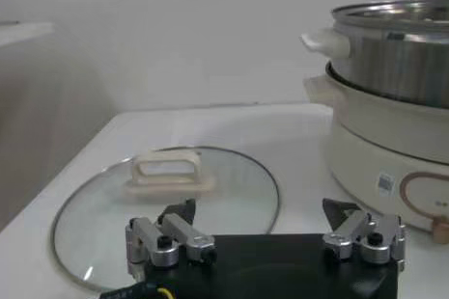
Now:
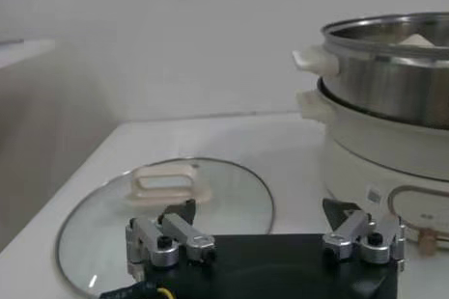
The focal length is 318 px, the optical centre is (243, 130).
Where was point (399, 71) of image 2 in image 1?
[414, 49]
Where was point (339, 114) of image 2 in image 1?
[349, 97]
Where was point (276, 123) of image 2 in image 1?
[279, 114]
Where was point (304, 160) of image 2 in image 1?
[309, 150]
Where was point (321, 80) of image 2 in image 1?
[329, 65]
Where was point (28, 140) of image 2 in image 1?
[25, 128]
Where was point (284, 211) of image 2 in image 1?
[289, 200]
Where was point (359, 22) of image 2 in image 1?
[369, 7]
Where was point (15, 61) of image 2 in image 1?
[11, 42]
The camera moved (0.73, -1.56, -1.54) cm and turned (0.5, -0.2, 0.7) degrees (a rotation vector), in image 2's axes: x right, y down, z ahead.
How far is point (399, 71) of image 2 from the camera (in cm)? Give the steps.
In image 1: (414, 49)
Lens distortion: small
Corrected for the turn = (414, 49) rotated by (-0.5, 0.2, -0.7) degrees = (414, 50)
Disparity in y = 50 - 71 = -21 px
Pixels from centre = 50 - 130 = -80 px
Depth = (focal length * move down - pixels from centre * move ahead) / disparity = (318 * (-1.56) - (-80) * (-1.54)) / (-21) = (-496.08 - 123.2) / (-21) = -619.28 / (-21) = 29.5 cm
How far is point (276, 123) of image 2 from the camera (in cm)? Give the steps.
In image 1: (279, 114)
Lens distortion: small
Corrected for the turn = (279, 114) rotated by (-0.5, 0.2, -0.7) degrees = (280, 116)
Disparity in y = 116 - 123 = -7 px, too small to triangulate
Depth by eye ≈ 68.6 cm
